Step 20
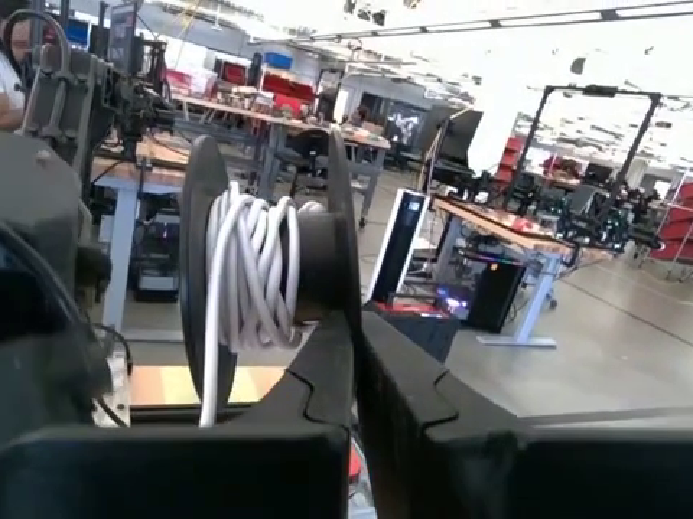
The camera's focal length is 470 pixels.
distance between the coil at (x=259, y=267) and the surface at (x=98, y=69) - 0.36 m.
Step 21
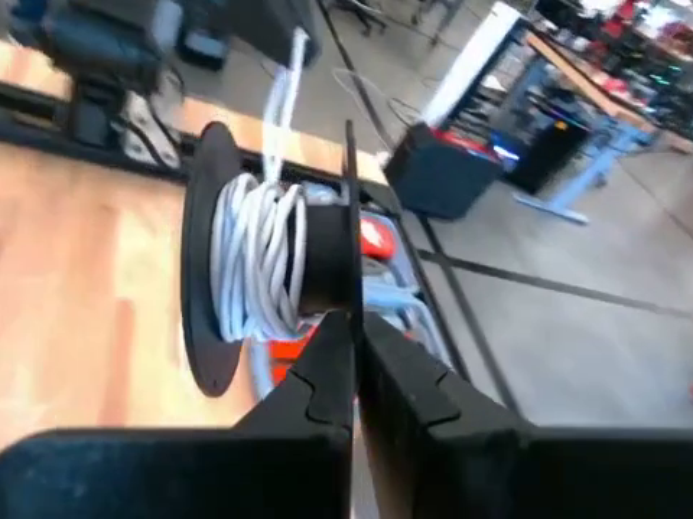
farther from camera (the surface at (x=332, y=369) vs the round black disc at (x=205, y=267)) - The round black disc at (x=205, y=267).
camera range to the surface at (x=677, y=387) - 2.43 m.
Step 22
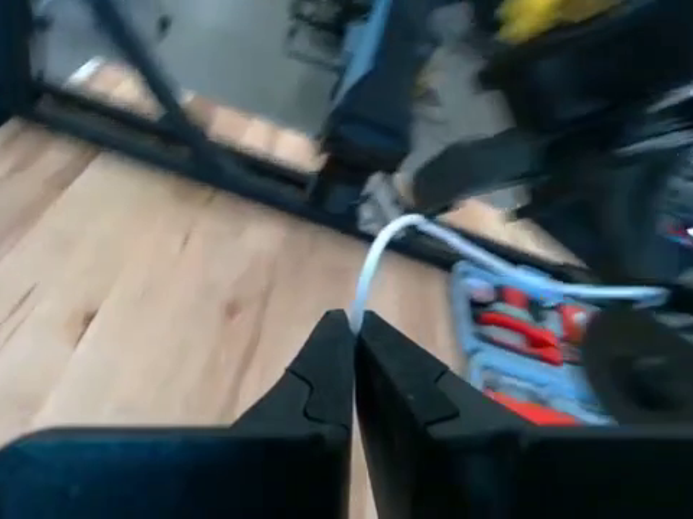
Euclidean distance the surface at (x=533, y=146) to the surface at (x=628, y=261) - 0.07 m.
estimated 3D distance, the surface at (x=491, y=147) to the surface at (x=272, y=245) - 0.32 m.
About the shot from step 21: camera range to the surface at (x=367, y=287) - 0.49 m.
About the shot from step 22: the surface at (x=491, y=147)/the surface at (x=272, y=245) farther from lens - The surface at (x=272, y=245).
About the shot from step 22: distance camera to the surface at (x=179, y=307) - 0.39 m.
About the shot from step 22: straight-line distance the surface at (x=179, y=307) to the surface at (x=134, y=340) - 0.05 m.
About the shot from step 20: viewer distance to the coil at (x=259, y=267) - 0.11 m.
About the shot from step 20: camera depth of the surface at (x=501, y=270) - 3.27 m.
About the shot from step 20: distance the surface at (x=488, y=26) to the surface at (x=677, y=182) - 2.55 m.
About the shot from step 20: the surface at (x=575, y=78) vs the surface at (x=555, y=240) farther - The surface at (x=575, y=78).
